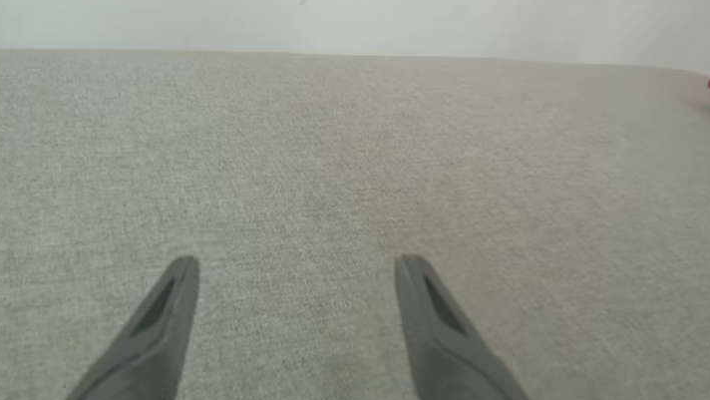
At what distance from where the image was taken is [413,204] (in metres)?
0.203

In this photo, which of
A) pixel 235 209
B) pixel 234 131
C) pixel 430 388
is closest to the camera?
pixel 430 388

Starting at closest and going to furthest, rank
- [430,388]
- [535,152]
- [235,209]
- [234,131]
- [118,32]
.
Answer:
1. [430,388]
2. [235,209]
3. [234,131]
4. [535,152]
5. [118,32]

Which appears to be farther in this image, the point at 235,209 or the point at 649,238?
the point at 649,238

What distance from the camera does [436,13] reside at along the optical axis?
590mm

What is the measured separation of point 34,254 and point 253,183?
0.265 ft

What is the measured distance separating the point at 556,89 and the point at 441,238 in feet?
0.869

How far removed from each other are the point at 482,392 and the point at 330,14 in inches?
19.88

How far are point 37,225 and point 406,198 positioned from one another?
0.136m

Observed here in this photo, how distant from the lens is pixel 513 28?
25.84 inches

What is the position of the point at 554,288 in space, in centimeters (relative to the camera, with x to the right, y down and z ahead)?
(7.2, 3.2, 18.4)

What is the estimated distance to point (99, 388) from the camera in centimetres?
6.9

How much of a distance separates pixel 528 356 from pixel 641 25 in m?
0.764

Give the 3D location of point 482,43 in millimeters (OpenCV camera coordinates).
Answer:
(154, -190, 647)

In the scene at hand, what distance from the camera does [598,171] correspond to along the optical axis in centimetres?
28.0

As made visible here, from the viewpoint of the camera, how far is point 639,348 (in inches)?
6.74

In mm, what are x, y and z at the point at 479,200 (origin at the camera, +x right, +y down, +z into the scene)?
(53, 1, 220)

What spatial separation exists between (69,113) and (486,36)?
54.9 cm

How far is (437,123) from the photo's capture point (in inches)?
11.14

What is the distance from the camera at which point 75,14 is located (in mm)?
411

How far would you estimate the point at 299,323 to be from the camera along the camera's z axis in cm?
13.8

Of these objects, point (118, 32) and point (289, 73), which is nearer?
point (289, 73)

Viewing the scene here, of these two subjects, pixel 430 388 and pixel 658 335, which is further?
pixel 658 335
